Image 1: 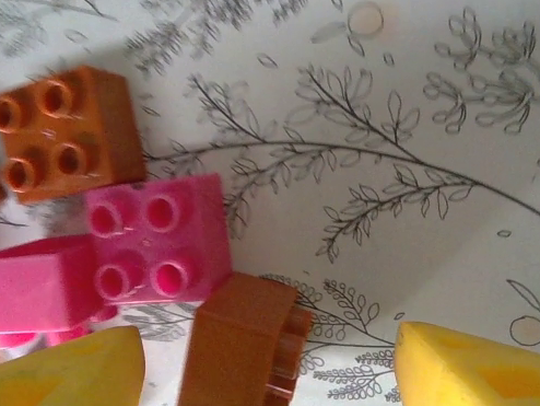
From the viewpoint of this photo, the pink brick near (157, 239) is 10.8 centimetres away.
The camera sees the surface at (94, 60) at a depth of 12.7 centimetres.
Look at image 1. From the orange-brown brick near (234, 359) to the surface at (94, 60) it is 9.6 centimetres.
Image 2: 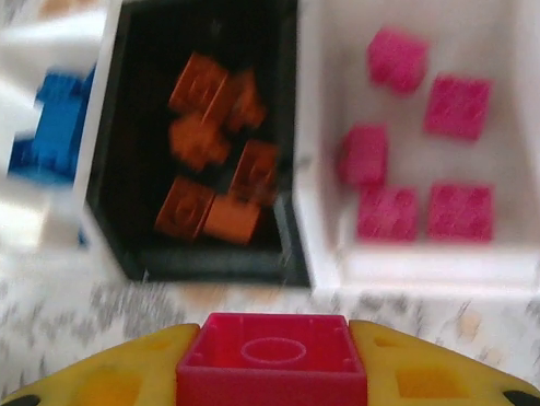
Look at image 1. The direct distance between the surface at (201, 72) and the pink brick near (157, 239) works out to 4.9 centimetres.
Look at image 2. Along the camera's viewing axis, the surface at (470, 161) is 25.1 centimetres out.
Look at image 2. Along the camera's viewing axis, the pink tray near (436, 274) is 20.7 centimetres out.
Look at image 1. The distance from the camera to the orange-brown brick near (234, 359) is 9.5 centimetres.
